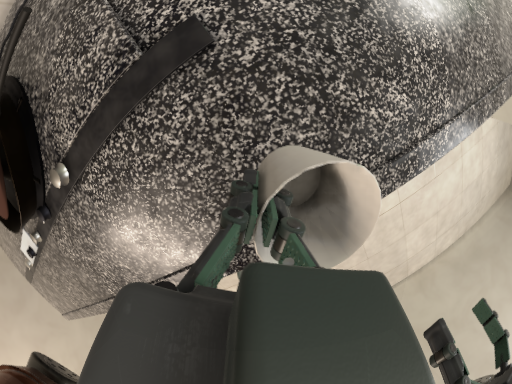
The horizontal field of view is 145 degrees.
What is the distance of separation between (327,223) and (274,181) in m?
0.098

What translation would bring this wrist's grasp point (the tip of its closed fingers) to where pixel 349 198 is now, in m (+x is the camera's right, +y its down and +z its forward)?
(0.086, 0.006, 0.007)

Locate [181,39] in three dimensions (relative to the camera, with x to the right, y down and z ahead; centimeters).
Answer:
(-11.0, -22.4, 22.5)

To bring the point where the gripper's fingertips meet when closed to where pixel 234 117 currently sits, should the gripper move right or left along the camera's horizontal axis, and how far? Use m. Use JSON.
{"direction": "left", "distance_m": 0.036}

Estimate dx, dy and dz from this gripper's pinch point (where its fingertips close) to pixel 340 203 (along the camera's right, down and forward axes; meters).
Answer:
(0.082, 0.011, 0.019)

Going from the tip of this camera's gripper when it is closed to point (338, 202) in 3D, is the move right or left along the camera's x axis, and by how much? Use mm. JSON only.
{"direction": "right", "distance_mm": 81}

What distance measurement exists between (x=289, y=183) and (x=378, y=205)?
0.328ft

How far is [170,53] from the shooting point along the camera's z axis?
0.234m

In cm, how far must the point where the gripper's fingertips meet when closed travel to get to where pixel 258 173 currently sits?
1.9

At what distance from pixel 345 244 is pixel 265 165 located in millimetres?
105

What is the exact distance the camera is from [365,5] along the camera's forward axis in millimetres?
199

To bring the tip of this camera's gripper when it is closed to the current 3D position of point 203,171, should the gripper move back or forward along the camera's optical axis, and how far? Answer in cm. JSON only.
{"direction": "forward", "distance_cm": 16.3}

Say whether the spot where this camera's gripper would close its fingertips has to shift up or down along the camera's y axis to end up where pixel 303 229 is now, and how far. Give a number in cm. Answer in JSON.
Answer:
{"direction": "down", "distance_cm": 2.1}

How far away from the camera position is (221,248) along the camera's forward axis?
87mm

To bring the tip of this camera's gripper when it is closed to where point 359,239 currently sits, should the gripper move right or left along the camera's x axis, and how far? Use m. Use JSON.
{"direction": "right", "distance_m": 0.090}

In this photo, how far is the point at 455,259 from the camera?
1.549 meters

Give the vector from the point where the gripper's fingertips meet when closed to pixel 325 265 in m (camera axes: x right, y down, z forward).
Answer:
(0.061, 0.067, -0.003)

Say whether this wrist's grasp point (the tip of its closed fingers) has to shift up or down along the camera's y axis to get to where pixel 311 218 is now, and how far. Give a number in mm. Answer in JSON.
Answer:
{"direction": "down", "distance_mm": 28}

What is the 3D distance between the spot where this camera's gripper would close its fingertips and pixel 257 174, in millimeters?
16

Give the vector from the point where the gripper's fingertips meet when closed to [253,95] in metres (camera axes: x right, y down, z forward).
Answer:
(-0.006, -0.145, 0.109)
